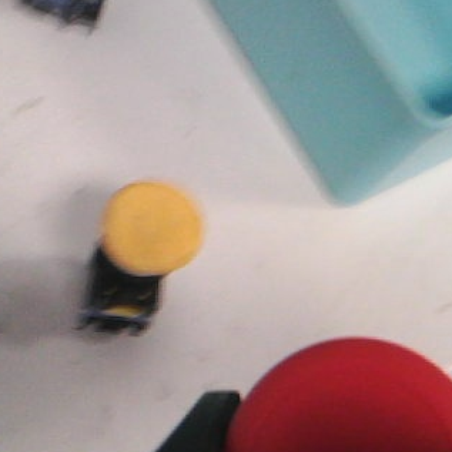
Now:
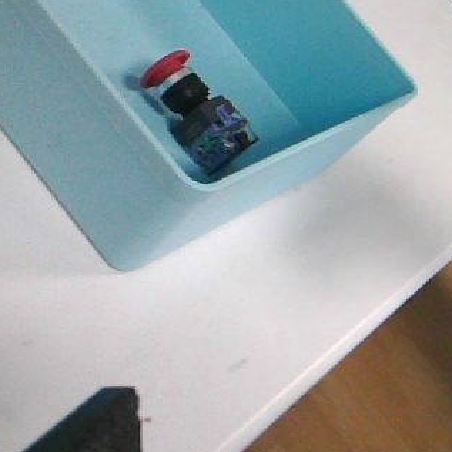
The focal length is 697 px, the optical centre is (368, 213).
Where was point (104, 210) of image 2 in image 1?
[330, 143]
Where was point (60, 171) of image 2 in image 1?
[290, 103]
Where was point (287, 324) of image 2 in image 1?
out of view
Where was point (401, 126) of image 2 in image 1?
out of view
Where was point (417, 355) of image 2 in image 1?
out of view
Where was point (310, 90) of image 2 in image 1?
out of view
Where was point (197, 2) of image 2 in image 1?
out of view
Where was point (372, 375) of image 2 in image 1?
out of view
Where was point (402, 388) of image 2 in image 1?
out of view
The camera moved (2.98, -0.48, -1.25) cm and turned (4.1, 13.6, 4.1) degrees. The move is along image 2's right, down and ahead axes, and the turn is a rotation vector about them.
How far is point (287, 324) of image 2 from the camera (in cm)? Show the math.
Match in image 1: out of view, so can't triangulate
Depth ~ 43.0 cm
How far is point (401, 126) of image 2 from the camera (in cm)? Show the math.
Match in image 1: out of view, so can't triangulate
Depth ~ 61.5 cm
